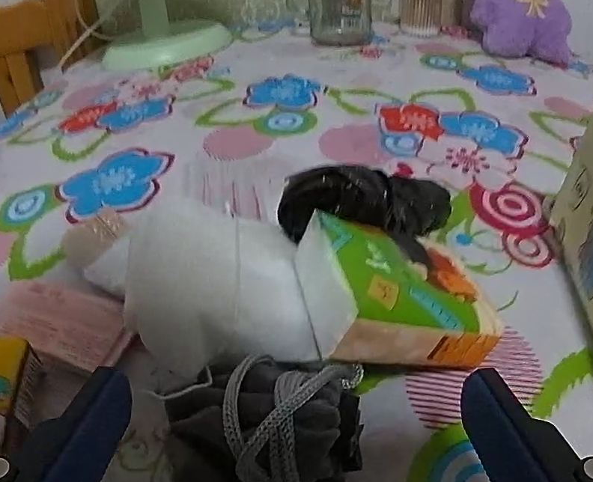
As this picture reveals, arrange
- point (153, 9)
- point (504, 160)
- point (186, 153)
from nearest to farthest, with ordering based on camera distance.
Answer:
point (504, 160), point (186, 153), point (153, 9)

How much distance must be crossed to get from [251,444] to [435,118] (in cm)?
30.5

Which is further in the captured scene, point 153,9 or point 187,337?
point 153,9

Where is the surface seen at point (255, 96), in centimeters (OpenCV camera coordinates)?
(-3.6, -12.9, 39.8)

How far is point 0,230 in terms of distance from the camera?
0.265 meters

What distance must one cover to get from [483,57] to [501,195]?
1.002ft

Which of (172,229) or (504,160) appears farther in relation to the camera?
(504,160)

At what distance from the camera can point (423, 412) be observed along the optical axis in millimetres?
159

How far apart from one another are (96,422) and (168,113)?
34.0cm

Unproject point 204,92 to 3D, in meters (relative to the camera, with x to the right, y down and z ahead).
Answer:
(-0.088, -0.141, 0.417)

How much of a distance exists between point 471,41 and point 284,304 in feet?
1.703

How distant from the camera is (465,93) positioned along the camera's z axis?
38.6 centimetres

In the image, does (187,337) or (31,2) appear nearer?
(187,337)

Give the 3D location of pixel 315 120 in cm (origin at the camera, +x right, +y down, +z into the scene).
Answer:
(1.5, -9.4, 34.9)

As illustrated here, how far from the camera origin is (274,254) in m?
0.182

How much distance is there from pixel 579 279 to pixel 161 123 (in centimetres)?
32.9

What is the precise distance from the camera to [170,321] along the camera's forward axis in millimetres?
143

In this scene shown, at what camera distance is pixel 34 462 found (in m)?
0.069

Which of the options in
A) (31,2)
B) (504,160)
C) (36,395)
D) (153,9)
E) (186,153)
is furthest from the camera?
(31,2)

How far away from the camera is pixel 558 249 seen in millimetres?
222

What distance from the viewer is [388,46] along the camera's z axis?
1.685 ft

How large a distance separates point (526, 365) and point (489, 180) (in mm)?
141

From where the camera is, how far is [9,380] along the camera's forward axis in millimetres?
147
